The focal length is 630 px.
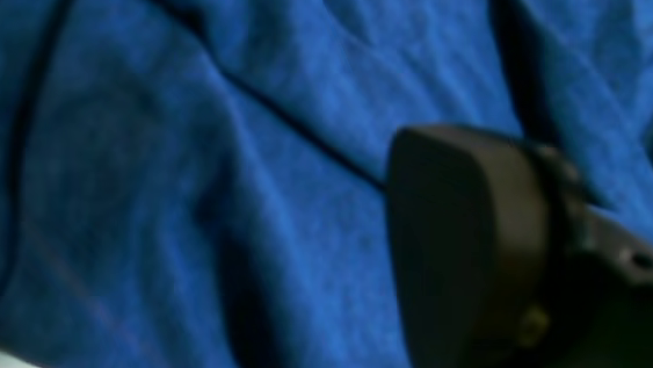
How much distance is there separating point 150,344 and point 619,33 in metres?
0.21

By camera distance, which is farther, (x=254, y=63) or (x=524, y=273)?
(x=254, y=63)

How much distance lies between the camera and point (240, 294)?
14.8cm

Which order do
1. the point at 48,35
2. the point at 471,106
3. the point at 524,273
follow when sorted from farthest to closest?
the point at 471,106
the point at 48,35
the point at 524,273

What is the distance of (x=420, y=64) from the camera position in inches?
8.11

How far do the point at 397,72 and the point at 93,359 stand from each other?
0.12 m

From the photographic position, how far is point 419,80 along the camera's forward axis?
0.20 meters

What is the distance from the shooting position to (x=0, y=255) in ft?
0.35

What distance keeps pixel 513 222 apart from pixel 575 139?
7.03 inches

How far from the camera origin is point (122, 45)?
0.439 feet

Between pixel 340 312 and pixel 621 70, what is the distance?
159mm

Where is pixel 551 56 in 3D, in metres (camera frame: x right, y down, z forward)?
(0.075, -0.044, 0.240)

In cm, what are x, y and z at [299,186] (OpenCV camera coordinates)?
(-0.8, 0.1, 16.6)

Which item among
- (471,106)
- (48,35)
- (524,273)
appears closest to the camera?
(524,273)

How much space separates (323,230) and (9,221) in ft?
0.27

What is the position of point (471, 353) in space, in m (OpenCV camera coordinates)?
(0.017, 0.021, 0.083)

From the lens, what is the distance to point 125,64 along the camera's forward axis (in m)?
0.13

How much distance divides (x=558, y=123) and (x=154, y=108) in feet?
0.52

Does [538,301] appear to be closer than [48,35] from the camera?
Yes

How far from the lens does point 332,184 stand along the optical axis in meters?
0.17

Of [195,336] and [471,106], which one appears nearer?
[195,336]

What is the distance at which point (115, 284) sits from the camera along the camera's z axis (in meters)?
0.13

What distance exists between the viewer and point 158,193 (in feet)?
0.44
